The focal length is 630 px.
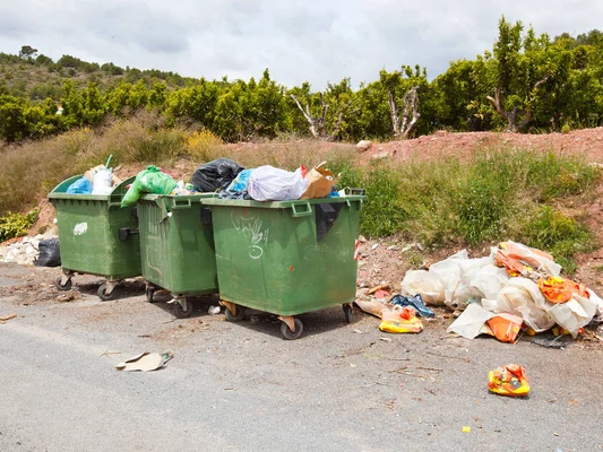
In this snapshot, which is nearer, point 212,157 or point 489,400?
point 489,400

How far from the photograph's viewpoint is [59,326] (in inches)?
250

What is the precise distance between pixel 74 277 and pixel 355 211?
504 centimetres

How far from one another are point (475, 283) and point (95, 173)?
190 inches

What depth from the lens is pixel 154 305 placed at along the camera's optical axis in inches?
282

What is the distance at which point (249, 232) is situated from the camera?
18.8ft

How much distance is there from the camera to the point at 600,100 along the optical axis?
50.1 feet

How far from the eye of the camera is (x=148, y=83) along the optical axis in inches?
2033

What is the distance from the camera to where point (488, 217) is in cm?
751

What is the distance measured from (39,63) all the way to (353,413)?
6775 centimetres

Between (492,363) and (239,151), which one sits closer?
(492,363)

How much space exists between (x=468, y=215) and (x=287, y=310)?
10.3 feet

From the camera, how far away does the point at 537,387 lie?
14.5 ft

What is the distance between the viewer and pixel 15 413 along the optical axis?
404cm

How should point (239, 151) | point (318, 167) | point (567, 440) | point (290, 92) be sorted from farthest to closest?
point (290, 92), point (239, 151), point (318, 167), point (567, 440)

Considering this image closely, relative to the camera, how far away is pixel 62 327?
6.30 meters

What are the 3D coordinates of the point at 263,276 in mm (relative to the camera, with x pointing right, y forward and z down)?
(-345, 5648, 452)

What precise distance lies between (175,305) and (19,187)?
381 inches

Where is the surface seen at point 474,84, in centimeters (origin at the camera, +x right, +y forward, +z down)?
(509, 1843, -417)

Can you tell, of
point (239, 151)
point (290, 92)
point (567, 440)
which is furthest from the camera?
point (290, 92)

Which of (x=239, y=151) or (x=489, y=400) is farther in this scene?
(x=239, y=151)

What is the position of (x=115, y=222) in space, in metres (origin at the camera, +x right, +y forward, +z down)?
(-2.21, 7.50, -0.05)

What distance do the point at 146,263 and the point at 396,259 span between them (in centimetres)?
307
